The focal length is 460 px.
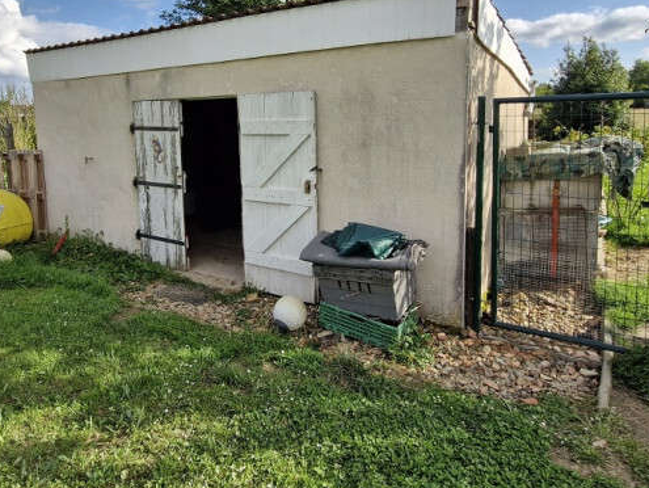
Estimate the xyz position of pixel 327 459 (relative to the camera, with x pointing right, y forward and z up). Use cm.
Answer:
(-1, 270, -111)

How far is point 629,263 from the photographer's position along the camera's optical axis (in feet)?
20.1

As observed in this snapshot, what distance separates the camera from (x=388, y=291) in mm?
3873

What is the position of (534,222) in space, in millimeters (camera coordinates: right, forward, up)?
(2227, 5220, 299)

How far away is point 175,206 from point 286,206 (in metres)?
1.76

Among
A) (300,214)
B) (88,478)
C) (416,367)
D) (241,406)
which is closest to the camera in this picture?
(88,478)

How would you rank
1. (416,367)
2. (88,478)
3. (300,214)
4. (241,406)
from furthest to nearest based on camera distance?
(300,214)
(416,367)
(241,406)
(88,478)

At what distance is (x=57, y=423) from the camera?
2.91m

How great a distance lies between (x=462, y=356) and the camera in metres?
3.96

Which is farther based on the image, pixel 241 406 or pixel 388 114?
pixel 388 114

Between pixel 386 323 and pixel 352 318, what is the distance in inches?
11.3

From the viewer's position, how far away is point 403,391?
11.2 ft

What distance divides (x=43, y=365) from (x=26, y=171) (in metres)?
4.86

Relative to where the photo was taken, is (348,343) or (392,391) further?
(348,343)

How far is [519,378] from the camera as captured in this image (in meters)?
3.71

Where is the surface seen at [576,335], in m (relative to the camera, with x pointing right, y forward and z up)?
(2.09, 4.29, -0.70)

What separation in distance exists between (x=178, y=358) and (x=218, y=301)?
1.41 meters

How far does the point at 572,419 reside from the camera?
3.18 metres

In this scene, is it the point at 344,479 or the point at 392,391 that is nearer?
the point at 344,479

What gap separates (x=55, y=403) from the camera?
3.09 metres

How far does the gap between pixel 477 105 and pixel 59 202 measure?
6.27 m

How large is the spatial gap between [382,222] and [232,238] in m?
3.96

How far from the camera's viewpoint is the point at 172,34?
4.97m
